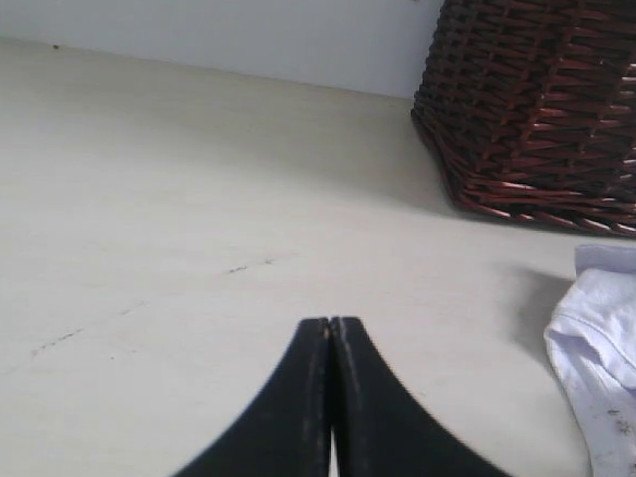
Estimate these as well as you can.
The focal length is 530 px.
Compare the depth of the point at [433, 216] and the point at [362, 464]. Which is farther?
1) the point at [433, 216]
2) the point at [362, 464]
-> 1
Please report the distance between the lens and the point at [587, 256].
1) 41.5 centimeters
2) 22.0 centimeters
-> 1
the depth at the point at [562, 174]?
1) 27.5 centimeters
2) 46.2 centimeters
-> 2
Of the point at [566, 474] and the point at [280, 8], which lies nearer to the camera?
1) the point at [566, 474]
2) the point at [280, 8]
-> 1
From the camera, how far is the point at [432, 95]?
1) 13.1 centimeters
2) 27.7 centimeters
3) 6.2 centimeters
4) 58.7 centimeters
-> 4
How much distance lies between the point at [280, 8] and the point at [587, 256], point to point?
1) 28.1 centimeters
2) 105.0 centimeters
3) 67.7 centimeters
4) 43.6 centimeters
-> 4
